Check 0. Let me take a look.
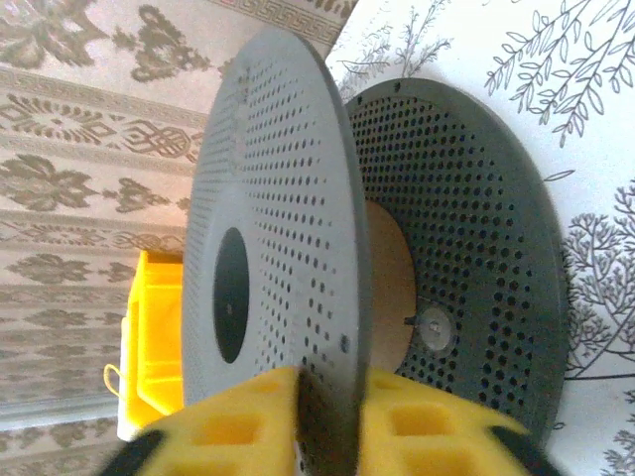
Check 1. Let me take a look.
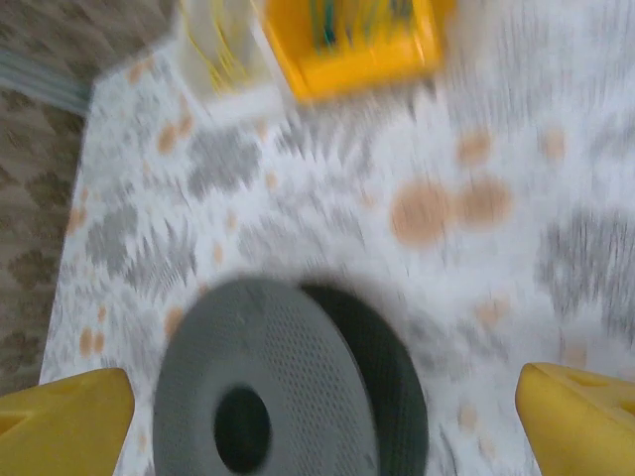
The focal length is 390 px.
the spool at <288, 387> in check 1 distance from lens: 0.227 m.
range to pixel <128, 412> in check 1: 0.093 m.
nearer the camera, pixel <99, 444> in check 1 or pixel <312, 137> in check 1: Pixel <99, 444> in check 1.
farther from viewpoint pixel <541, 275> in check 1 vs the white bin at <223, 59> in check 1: The white bin at <223, 59> in check 1.
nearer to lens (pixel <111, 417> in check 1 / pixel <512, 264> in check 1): Pixel <111, 417> in check 1.
